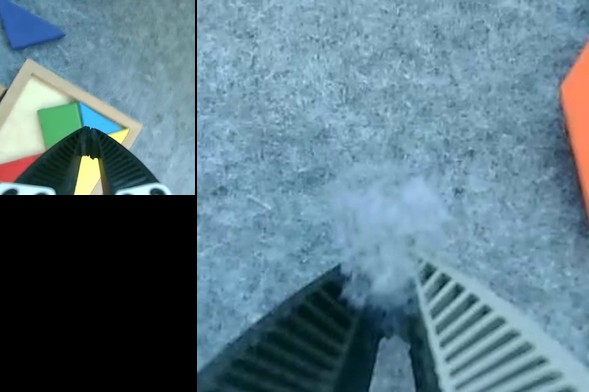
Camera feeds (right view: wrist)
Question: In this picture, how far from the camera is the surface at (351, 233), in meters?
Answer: ~0.125 meters

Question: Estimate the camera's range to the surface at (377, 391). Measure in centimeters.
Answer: ~12.7 centimeters

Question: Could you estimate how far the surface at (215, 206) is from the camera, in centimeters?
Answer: ~13.6 centimeters

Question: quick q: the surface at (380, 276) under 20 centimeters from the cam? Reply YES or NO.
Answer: YES

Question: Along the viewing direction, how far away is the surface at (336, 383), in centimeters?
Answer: ~9.5 centimeters

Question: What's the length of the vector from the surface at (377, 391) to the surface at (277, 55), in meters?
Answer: ~0.075 meters

